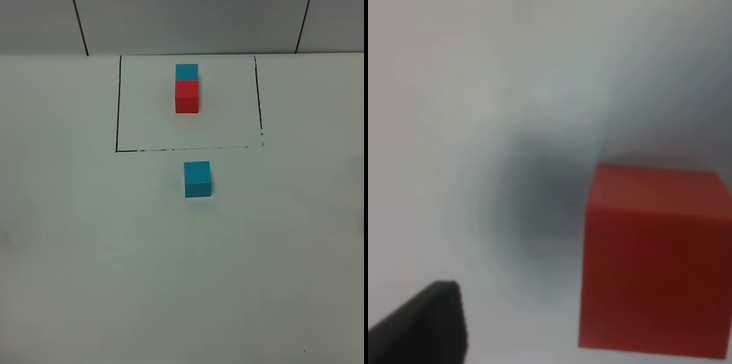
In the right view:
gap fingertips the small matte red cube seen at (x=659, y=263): 1.4 centimeters.
